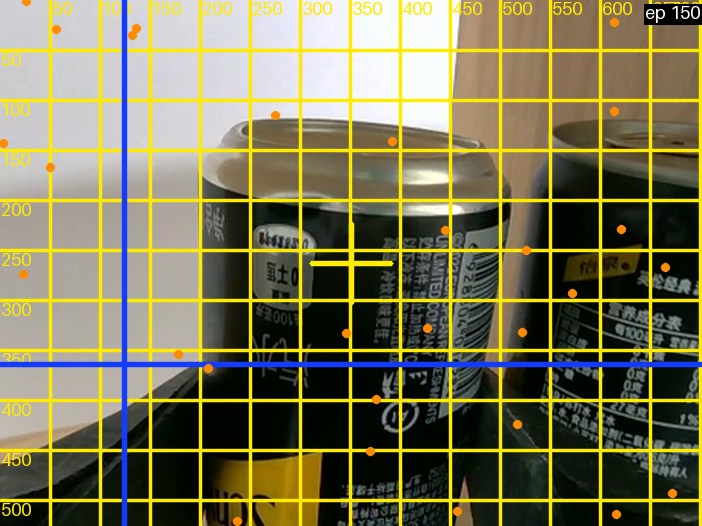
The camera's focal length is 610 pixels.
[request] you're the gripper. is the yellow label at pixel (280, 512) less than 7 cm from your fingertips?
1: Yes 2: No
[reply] 1
